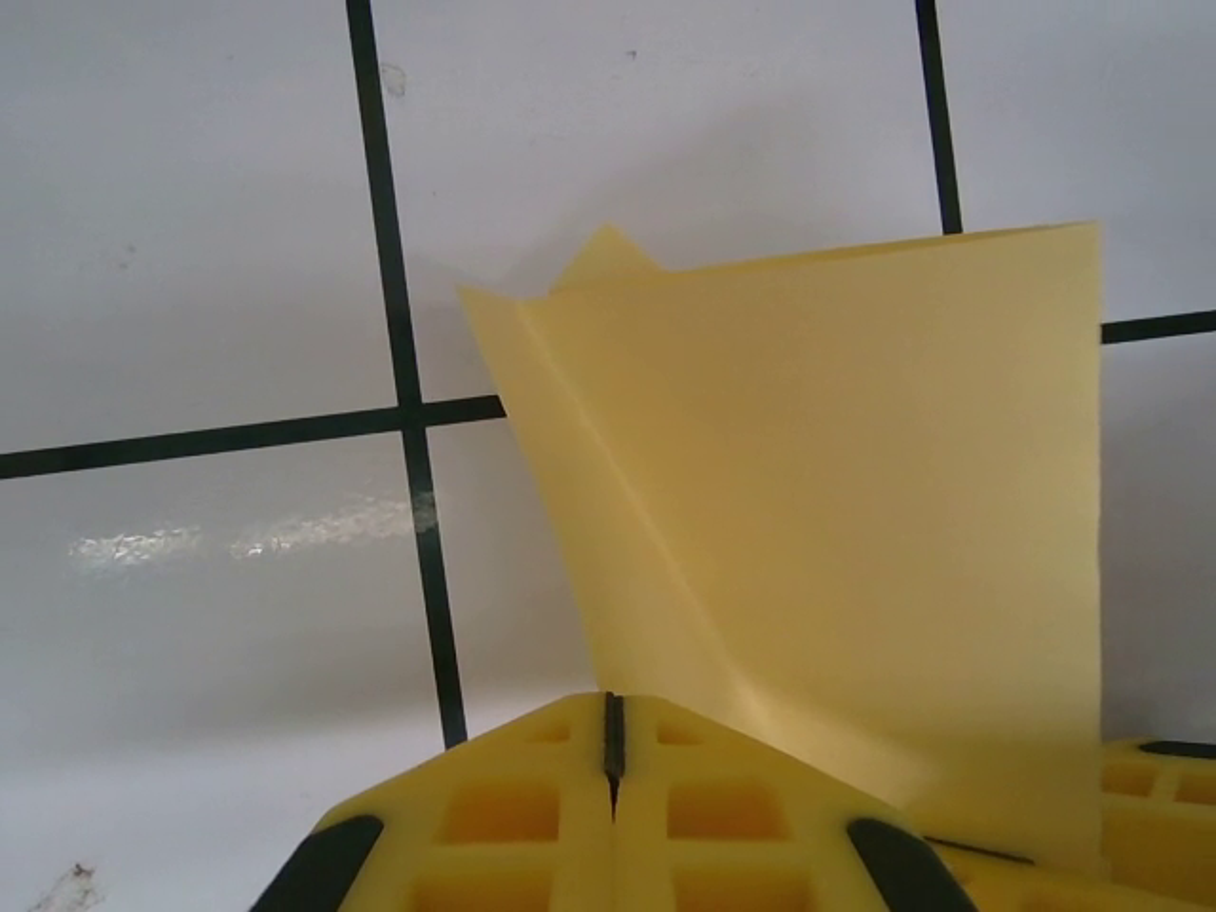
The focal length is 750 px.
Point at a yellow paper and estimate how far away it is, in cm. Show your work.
Position in the image: (817, 464)
Edges: (563, 548), (1095, 548)
Size in pixels = 1095 − 563 = 532 px
Real size ≈ 9.8 cm
Depth = focal length × real size ÷ size in pixels = 750 × 9.8 ÷ 532 = 13.8 cm
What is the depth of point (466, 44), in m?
0.125
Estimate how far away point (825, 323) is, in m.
0.132
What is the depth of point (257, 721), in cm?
12.3
